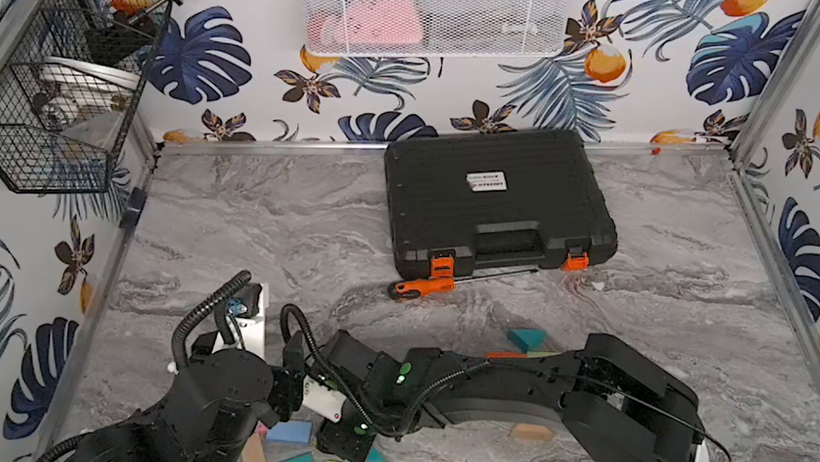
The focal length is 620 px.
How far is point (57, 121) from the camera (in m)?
0.862
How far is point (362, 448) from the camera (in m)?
0.793
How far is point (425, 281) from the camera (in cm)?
102.6
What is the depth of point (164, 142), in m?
1.288
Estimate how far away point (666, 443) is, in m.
0.517
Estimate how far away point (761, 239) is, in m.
1.131
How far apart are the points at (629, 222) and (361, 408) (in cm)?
65.4
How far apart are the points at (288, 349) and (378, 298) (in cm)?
41.3
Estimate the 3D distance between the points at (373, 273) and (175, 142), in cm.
54.5
